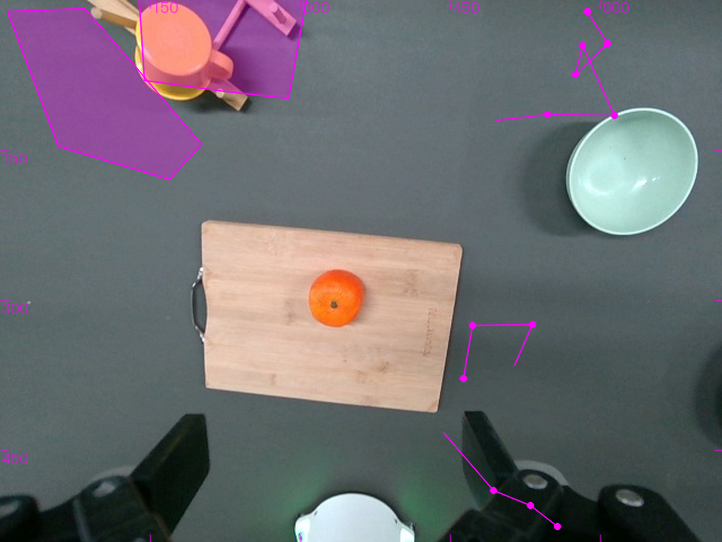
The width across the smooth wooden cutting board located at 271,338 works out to 0.33 m.
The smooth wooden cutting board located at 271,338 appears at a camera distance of 0.60 m.
